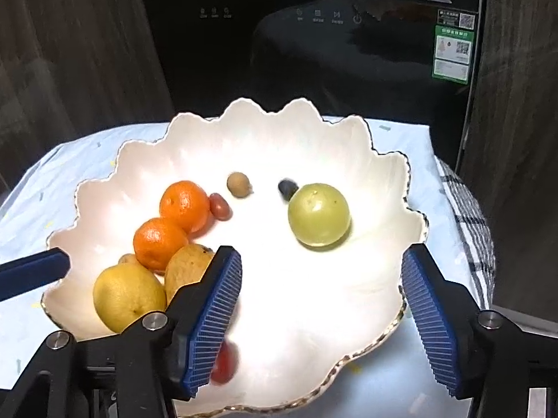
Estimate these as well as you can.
The real-world width of the round green fruit is close to 46 mm.
Comparing the checked cloth and the white scalloped bowl, the more distant object is the white scalloped bowl.
The distance from the white scalloped bowl at (x=259, y=112) to the round green fruit at (x=319, y=216) is 135 mm.
Seen from the camera, the round green fruit lies at a depth of 251 mm.
